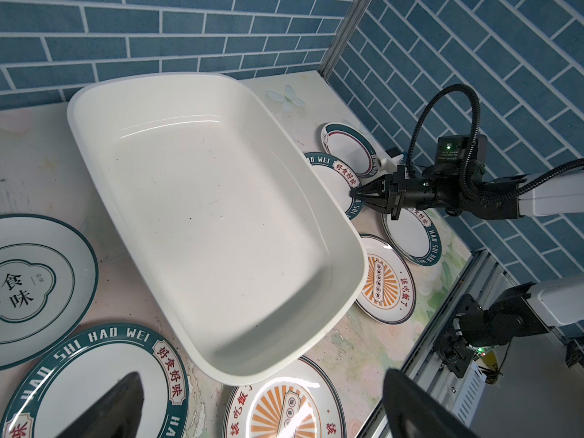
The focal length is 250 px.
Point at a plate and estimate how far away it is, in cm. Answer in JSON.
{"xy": [9, 274], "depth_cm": 30.9}
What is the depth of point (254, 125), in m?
0.496
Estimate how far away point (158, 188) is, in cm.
40.8
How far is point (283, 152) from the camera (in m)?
0.468
